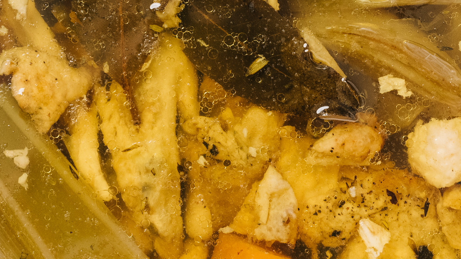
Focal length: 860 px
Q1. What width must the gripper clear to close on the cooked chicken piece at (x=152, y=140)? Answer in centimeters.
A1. 1.9 centimeters

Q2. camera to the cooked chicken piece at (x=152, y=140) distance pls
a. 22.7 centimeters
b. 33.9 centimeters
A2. a

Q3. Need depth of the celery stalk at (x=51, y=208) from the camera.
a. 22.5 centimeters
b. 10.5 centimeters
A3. a

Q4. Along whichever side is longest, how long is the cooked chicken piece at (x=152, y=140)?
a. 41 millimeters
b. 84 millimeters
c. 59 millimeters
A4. c

